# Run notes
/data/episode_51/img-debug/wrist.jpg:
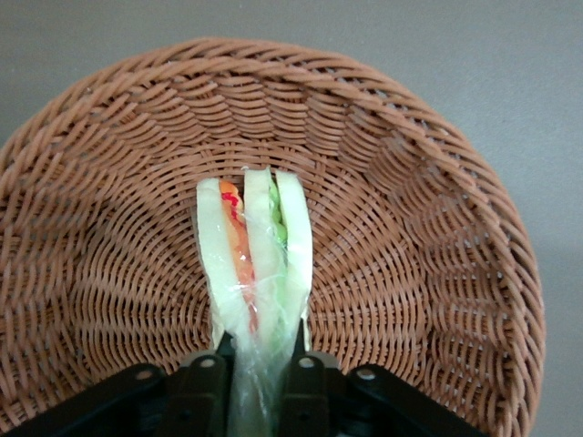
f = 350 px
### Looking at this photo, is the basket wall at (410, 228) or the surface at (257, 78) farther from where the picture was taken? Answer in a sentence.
In terms of distance to the camera, between the basket wall at (410, 228) and the surface at (257, 78) the larger belongs to the basket wall at (410, 228).

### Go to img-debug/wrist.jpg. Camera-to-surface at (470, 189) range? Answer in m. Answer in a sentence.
The distance from the camera to the surface at (470, 189) is 0.152 m.

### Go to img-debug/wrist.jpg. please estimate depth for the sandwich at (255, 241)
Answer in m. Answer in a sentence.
Along the camera's viewing axis, the sandwich at (255, 241) is 0.159 m out.

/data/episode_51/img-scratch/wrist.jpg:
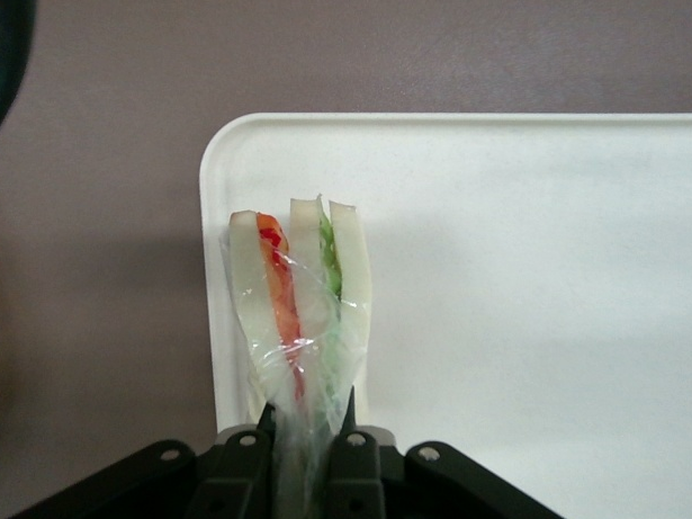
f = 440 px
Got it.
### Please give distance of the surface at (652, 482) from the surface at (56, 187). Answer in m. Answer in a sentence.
The vector from the surface at (652, 482) to the surface at (56, 187) has a length of 0.395 m.

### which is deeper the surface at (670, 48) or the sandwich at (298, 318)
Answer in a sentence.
Between the surface at (670, 48) and the sandwich at (298, 318), the object deeper in the scene is the surface at (670, 48).

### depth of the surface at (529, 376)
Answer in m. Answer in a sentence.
Along the camera's viewing axis, the surface at (529, 376) is 0.255 m out.

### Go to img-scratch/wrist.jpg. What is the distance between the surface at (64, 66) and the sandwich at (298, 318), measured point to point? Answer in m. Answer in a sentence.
The distance from the surface at (64, 66) to the sandwich at (298, 318) is 0.200 m.

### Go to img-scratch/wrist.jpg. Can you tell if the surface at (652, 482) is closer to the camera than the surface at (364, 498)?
No

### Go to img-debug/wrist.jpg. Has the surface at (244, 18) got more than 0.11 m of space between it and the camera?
Yes

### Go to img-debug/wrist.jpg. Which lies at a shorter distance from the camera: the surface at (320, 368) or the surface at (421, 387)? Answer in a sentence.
For the surface at (320, 368) versus the surface at (421, 387), closer to the camera is the surface at (320, 368).

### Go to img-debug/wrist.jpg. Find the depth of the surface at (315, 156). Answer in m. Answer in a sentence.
Looking through the camera, the surface at (315, 156) is about 0.197 m away.

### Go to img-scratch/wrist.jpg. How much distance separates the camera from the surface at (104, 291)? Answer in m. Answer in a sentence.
The range from the camera to the surface at (104, 291) is 0.256 m.

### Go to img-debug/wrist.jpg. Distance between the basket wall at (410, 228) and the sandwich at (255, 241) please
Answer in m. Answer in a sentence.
As the crow flies, the basket wall at (410, 228) to the sandwich at (255, 241) is 0.091 m.

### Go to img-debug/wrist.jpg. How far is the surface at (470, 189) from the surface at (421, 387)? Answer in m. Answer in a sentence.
As the crow flies, the surface at (470, 189) to the surface at (421, 387) is 0.125 m.

